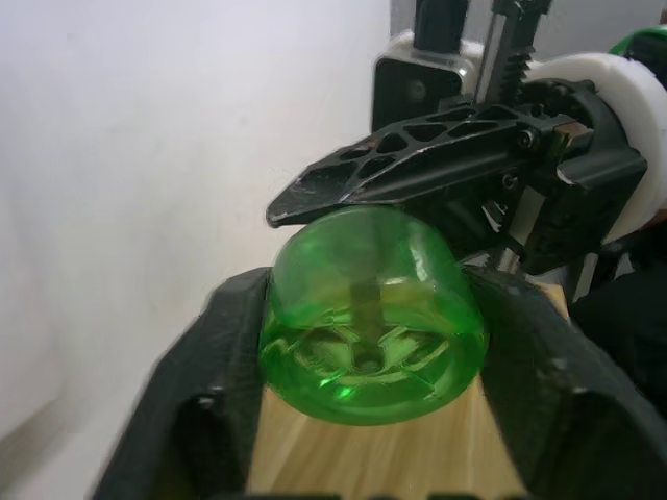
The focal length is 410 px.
- At what distance from the camera does the surface at (390,285) appear? (Unit: mm)
- 71 mm
- Depth reading at the surface at (362,290)? (Unit: mm)
- 72 mm
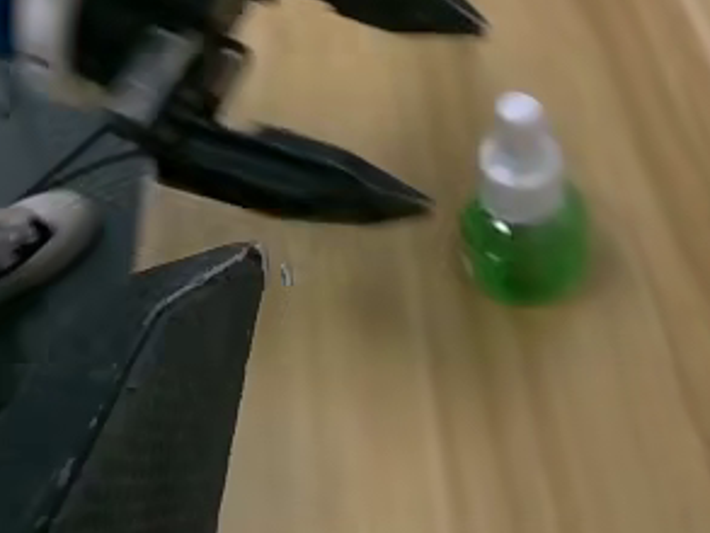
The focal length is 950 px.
- At what distance from the camera does the surface at (190,124) appear? (Unit: mm)
- 267 mm
- Depth reading at the surface at (328,408)? (Unit: mm)
- 323 mm
